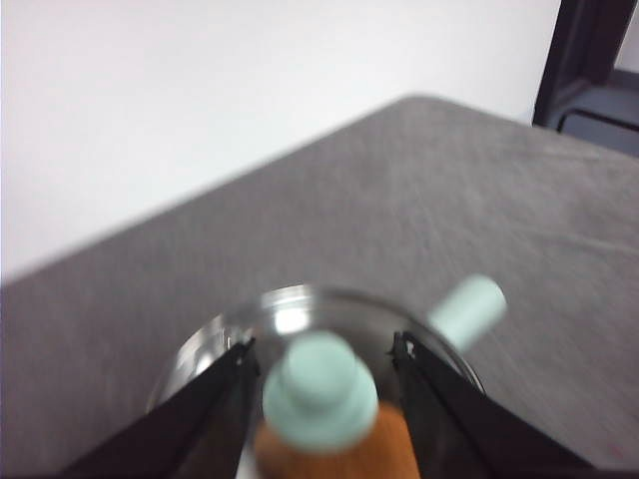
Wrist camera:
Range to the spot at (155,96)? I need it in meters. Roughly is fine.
Around 0.51 meters.

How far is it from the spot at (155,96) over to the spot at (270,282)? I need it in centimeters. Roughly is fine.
Around 25 centimeters, point to point.

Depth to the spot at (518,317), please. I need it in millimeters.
Roughly 438 millimeters.

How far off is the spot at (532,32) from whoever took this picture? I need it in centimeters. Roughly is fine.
Roughly 110 centimeters.

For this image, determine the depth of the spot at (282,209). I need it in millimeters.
Approximately 576 millimeters.

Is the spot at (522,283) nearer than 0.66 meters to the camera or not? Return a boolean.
true

